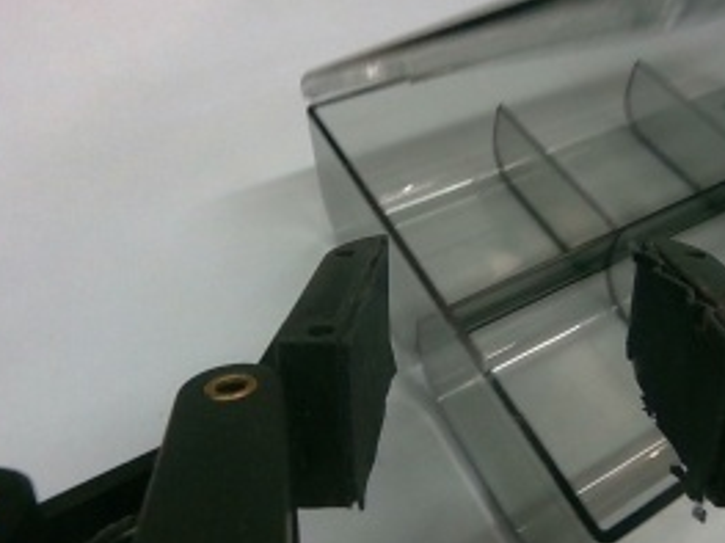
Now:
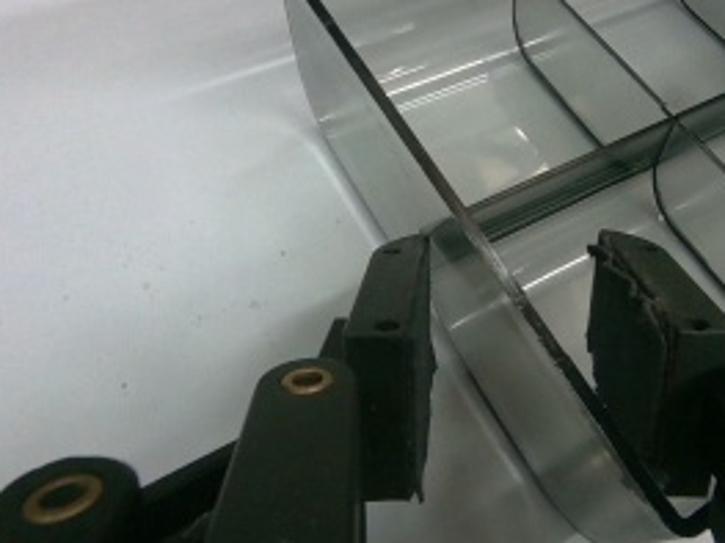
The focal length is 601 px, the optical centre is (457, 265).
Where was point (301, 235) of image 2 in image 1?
hidden
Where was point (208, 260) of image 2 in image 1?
hidden
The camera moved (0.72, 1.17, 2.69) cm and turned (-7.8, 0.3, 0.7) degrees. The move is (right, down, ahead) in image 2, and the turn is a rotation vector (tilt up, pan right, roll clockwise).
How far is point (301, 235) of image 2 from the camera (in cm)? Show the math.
Match in image 1: hidden, so can't triangulate
Depth ≈ 13.5 cm
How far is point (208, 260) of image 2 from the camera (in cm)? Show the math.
Match in image 1: hidden, so can't triangulate
Depth ≈ 13.1 cm
